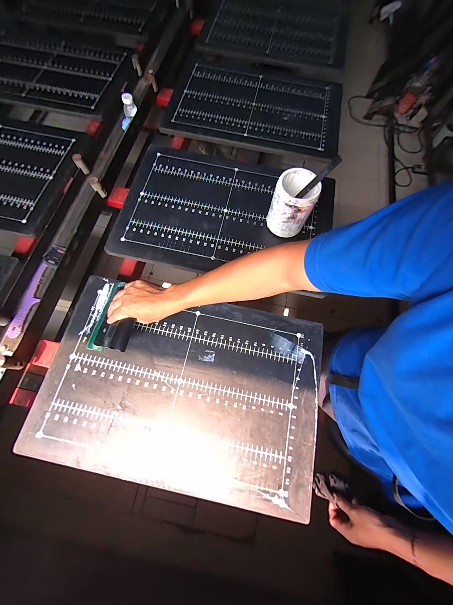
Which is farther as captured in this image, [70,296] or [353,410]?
[70,296]

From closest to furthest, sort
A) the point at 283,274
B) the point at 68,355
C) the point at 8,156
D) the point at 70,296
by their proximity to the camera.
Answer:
the point at 283,274
the point at 68,355
the point at 8,156
the point at 70,296

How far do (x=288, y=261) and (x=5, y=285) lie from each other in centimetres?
66.5

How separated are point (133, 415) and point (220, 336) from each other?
0.819 feet

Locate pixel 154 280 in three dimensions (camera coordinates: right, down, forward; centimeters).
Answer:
(-24.0, -7.4, 75.6)

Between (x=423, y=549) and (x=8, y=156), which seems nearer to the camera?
(x=423, y=549)

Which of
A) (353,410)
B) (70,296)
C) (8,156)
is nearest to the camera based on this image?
(353,410)

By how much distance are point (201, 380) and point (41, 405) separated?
34.0 centimetres

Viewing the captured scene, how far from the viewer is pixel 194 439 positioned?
18.80 inches

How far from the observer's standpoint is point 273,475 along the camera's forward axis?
0.456 meters

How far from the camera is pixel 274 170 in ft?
2.411

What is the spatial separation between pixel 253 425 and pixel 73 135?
1.010 metres

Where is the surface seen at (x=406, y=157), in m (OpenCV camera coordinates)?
(1.664, -1.335, 2.085)

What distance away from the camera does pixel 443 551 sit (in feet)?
1.178

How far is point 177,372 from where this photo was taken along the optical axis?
511 millimetres

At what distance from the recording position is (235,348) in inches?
20.93

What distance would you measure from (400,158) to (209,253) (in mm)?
2517

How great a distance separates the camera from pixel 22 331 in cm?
52.2

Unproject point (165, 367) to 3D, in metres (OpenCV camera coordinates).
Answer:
(-0.140, 0.147, 0.513)

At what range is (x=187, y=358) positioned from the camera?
51.8cm

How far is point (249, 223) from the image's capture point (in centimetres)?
65.0

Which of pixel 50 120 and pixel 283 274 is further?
pixel 50 120

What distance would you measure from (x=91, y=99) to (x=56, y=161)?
0.984 ft
